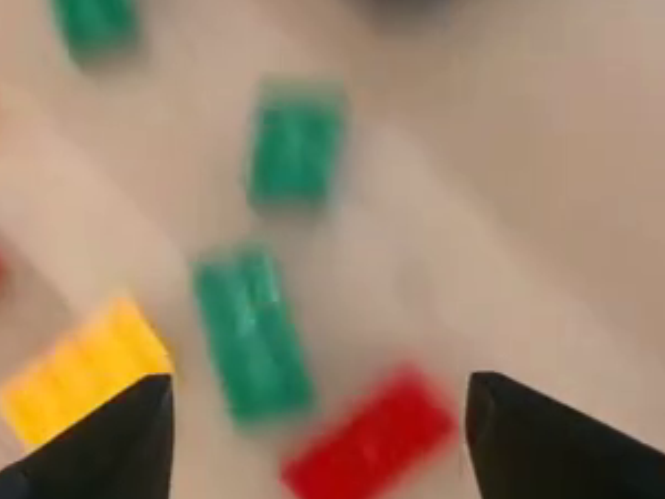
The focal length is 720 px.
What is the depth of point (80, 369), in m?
0.260
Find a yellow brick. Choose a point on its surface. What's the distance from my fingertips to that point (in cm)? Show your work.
Where the fingertips would meet: pixel (320, 402), depth: about 10.9 cm
Yellow brick: pixel (83, 369), depth: about 26.0 cm
Ahead = object depth - fingertip depth = 26.0 - 10.9 = 15.1 cm
Right of the fingertips: about -7.1 cm
Down from the fingertips: about 1.4 cm
Total distance = sqrt(ahead^2 + right^2 + down^2) = sqrt(15.1^2 + (-7.1)^2 + 1.4^2) = 16.7 cm
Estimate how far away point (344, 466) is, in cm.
24.7
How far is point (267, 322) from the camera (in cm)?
25.6
